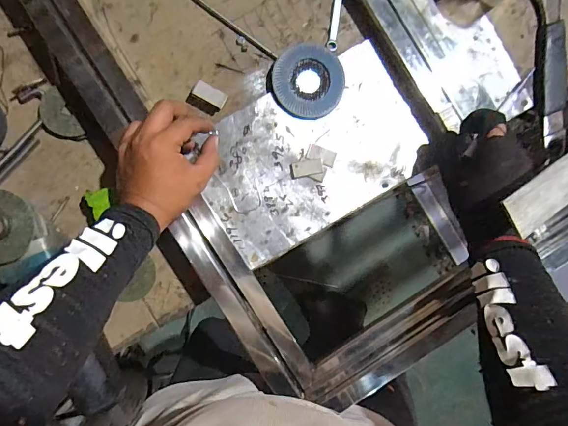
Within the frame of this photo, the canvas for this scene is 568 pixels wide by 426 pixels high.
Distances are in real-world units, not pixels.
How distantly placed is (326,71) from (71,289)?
39.3 cm

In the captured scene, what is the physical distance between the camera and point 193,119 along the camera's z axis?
1.442ft

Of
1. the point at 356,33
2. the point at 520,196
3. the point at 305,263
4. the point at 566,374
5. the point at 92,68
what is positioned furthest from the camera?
the point at 305,263

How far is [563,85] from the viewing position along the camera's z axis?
52.6 centimetres

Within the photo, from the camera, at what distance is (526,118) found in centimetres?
53.8

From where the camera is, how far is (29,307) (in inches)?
11.31

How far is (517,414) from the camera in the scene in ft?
1.064

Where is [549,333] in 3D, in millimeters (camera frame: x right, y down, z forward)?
(234, 106, 347)

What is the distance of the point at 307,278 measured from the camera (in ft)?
4.232

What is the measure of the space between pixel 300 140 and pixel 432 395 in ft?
4.267

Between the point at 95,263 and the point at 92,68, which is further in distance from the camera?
the point at 92,68

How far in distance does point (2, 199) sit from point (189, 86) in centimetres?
25.3

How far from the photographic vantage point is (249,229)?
0.523 m

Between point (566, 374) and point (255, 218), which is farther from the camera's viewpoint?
point (255, 218)

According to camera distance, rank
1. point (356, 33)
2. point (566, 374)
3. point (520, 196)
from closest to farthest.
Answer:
point (566, 374)
point (520, 196)
point (356, 33)

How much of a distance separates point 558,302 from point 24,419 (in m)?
0.446

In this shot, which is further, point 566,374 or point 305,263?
point 305,263

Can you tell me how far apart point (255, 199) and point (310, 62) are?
19.6 cm

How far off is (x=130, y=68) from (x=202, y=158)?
178mm

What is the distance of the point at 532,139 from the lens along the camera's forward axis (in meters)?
0.538

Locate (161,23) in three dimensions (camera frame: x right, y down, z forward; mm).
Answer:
(-160, -248, 514)

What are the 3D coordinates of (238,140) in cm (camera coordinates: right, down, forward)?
(-6.0, -9.5, 51.8)

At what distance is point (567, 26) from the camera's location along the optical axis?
543 mm
